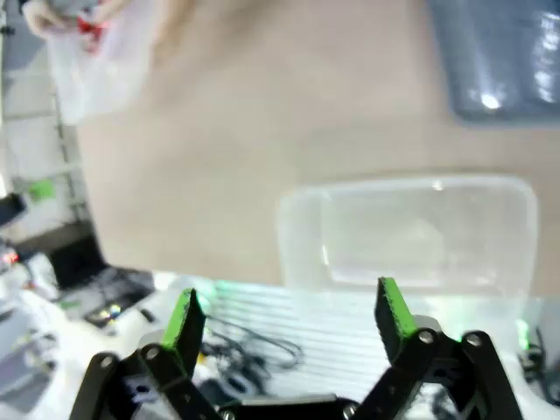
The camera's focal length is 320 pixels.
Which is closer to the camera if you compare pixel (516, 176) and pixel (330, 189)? pixel (516, 176)
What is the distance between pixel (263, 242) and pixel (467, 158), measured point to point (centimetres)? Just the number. 36.1
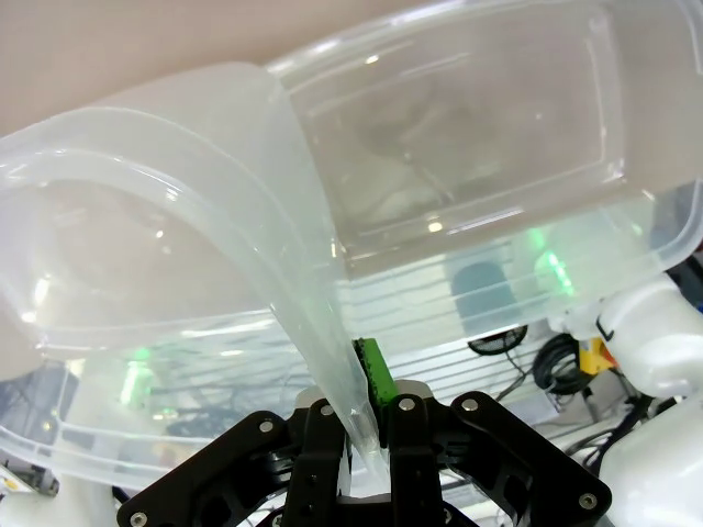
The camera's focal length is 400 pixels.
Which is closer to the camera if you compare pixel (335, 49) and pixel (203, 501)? pixel (203, 501)
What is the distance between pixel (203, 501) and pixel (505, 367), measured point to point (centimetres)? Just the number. 66.5
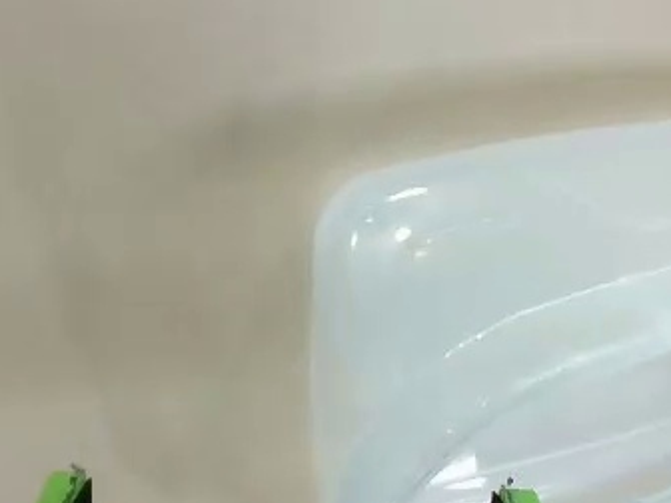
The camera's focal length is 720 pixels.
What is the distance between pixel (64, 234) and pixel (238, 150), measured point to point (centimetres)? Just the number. 4.9
